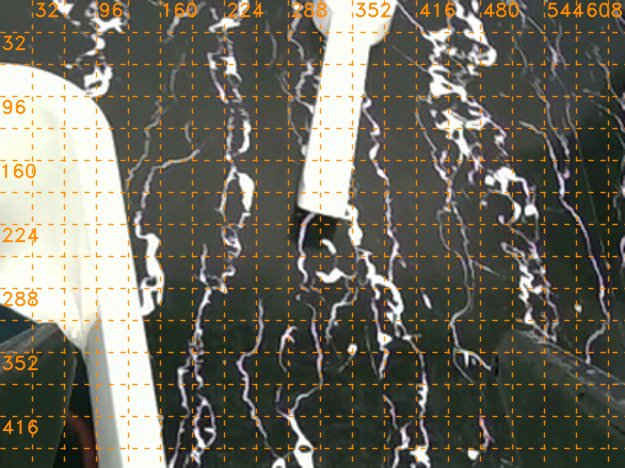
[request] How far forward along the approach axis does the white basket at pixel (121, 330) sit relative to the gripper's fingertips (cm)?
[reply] Approximately 5.3 centimeters.
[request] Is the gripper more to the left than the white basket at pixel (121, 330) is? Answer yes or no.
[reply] No
